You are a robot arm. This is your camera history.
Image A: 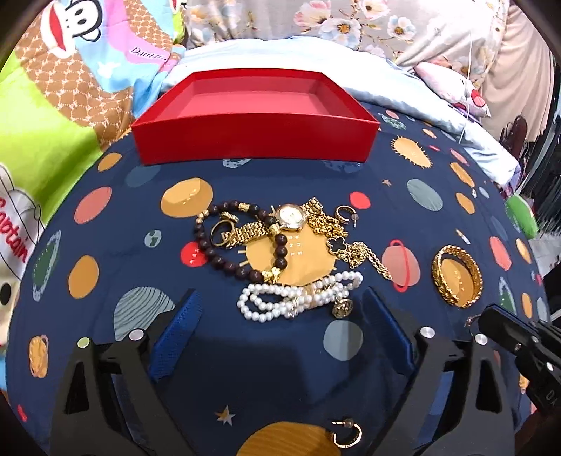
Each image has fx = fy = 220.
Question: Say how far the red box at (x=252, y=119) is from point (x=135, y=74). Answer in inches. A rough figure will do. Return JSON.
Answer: {"result_in": 13}

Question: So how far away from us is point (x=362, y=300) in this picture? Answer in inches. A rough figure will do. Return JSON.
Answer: {"result_in": 4}

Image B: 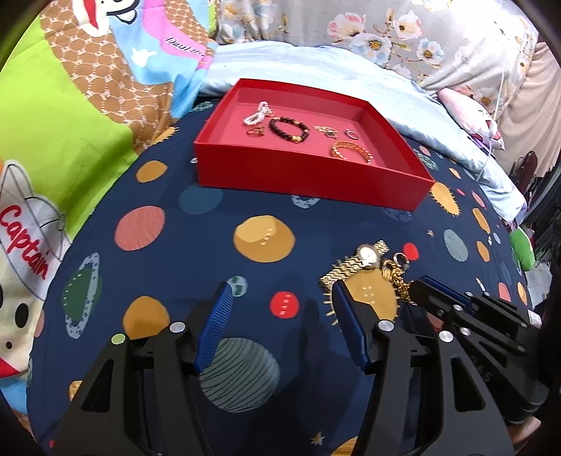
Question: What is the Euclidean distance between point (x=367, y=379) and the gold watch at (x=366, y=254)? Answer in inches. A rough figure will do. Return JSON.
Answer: {"result_in": 4}

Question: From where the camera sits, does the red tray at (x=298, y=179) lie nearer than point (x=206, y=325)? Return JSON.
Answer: {"result": false}

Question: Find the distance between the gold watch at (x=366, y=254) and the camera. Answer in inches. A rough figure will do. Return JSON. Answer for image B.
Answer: {"result_in": 7}

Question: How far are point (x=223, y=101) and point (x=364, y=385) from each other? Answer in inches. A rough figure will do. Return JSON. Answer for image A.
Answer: {"result_in": 15}

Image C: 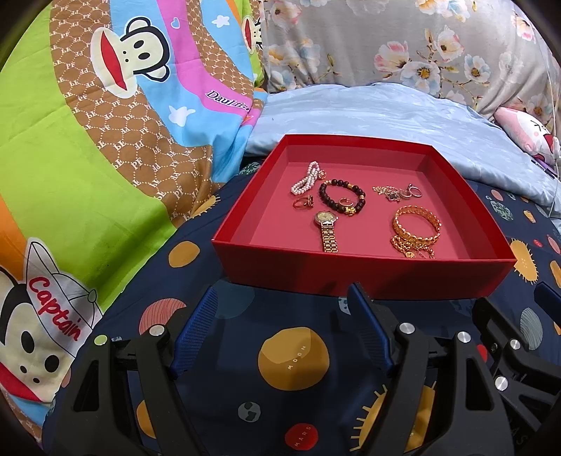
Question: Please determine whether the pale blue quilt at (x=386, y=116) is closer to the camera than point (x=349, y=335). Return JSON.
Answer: {"result": false}

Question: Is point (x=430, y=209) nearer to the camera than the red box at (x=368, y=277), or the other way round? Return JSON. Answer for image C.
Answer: {"result": "red box at (x=368, y=277)"}

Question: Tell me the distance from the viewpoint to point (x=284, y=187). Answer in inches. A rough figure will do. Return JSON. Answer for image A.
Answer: {"result_in": 7}

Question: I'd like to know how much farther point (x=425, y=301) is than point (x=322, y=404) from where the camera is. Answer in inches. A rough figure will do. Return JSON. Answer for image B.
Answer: {"result_in": 1}

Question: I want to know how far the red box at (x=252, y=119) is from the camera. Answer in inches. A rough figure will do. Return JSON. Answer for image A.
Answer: {"result_in": 7}

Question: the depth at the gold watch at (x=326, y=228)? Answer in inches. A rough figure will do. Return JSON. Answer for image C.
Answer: {"result_in": 8}

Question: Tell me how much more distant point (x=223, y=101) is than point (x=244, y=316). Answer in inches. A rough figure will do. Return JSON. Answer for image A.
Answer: {"result_in": 7}

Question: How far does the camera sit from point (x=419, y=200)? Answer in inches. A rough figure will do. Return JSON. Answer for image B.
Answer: {"result_in": 8}

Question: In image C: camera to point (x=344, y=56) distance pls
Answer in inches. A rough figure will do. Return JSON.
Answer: {"result_in": 30}

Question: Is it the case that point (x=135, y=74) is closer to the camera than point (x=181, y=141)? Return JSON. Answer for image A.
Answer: {"result": false}

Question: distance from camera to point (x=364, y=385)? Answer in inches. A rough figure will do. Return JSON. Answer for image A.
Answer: {"result_in": 3}

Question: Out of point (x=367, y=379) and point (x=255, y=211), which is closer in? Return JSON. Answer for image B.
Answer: {"result": "point (x=367, y=379)"}

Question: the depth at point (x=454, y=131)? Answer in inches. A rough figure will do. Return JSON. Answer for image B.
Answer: {"result_in": 21}

